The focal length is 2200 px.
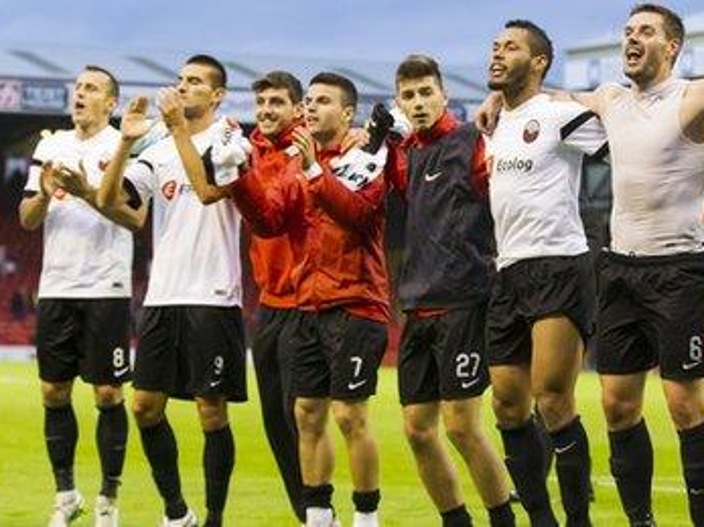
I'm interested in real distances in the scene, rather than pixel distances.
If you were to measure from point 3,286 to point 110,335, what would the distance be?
132 feet

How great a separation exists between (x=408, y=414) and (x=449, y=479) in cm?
35

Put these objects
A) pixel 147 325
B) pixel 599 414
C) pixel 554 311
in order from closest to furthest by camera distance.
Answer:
1. pixel 554 311
2. pixel 147 325
3. pixel 599 414

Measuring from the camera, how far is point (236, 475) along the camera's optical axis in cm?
1581

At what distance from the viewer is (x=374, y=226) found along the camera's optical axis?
10.3m

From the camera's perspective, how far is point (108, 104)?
1226 cm

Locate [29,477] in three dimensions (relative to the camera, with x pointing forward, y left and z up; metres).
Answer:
(15.90, 2.32, -1.54)

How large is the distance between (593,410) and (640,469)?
48.7ft

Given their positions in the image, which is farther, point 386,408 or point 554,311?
point 386,408

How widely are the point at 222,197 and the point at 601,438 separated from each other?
379 inches

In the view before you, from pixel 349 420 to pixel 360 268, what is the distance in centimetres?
72

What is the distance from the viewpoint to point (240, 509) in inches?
527

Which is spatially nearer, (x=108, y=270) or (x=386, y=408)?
(x=108, y=270)

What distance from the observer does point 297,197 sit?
403 inches

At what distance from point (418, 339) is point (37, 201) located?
288cm

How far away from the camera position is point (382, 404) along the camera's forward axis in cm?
2617

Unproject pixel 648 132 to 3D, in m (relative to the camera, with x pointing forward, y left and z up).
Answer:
(9.71, -1.31, 0.58)

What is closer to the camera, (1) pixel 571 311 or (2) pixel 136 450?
(1) pixel 571 311

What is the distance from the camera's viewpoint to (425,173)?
1007 cm

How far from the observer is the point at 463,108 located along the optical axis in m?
46.6

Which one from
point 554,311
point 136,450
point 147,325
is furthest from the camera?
point 136,450

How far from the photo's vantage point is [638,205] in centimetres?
972

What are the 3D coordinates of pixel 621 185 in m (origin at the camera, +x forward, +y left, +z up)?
(9.79, -1.21, 0.35)
